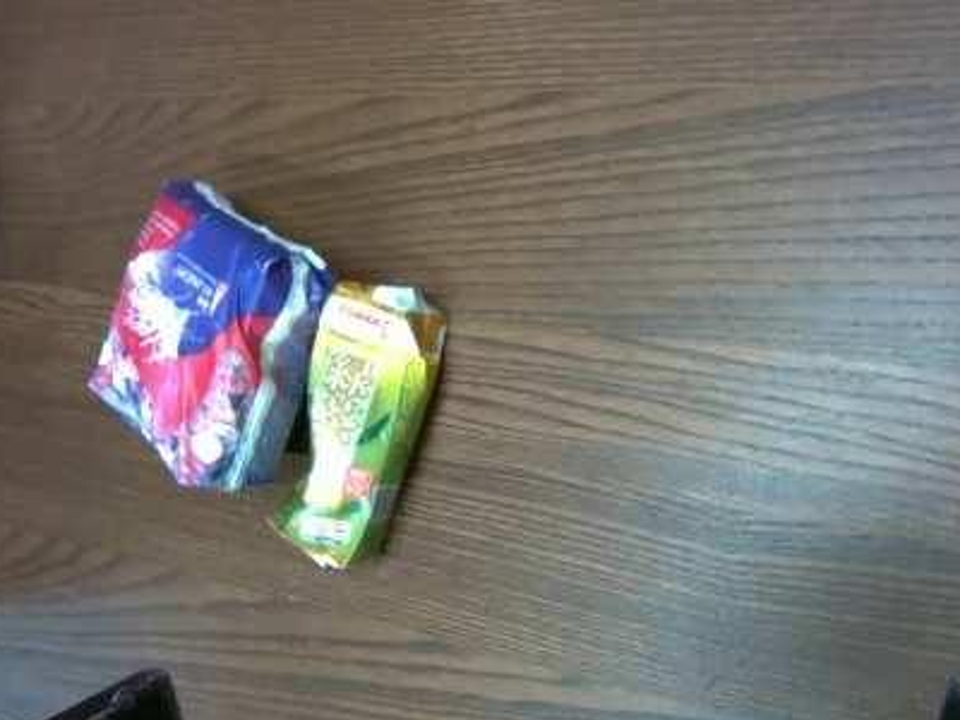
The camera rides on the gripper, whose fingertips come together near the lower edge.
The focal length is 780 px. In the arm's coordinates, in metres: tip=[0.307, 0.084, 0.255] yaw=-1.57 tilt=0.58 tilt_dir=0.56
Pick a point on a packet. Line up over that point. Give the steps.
Packet: pixel (378, 349)
Going straight down, the gripper lands at: (754, 539)
Error right in the picture ≈ -0.173 m
Error up in the picture ≈ 0.088 m
Picture right, in the arm's axes = (cos(yaw), sin(yaw)) = (cos(-1.57), sin(-1.57)) = (0.001, -1.000)
Picture up, in the arm's axes = (-sin(yaw), cos(yaw)) = (1.000, 0.001)
Move = error right · picture right + error up · picture up = -0.173 · (0.001, -1.000) + 0.088 · (1.000, 0.001) = (0.088, 0.173) m
New position = tip + move = (0.307, 0.084) + (0.088, 0.173) = (0.395, 0.257) m
Distance to move = √(0.088² + 0.173²) = 0.194 m
Lined up already (within 0.02 m)? 0.194 ≥ 0.02, so no
